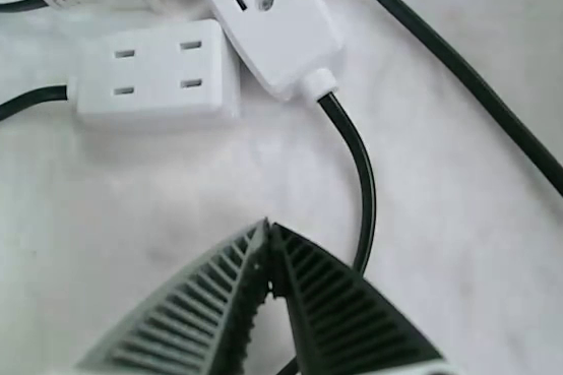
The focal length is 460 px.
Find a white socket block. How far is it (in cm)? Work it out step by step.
Position in the image: (165, 77)
Edges: (69, 94), (238, 65)
Span in pixels = √((238 − 69)² + (94 − 65)²) = 171 px
Physical span ≈ 5.5 cm
Depth = focal length × physical span ÷ span in pixels = 460 × 5.5 ÷ 171 = 14.8 cm
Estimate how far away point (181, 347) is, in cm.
8.1
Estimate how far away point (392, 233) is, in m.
0.138
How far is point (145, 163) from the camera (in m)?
0.157
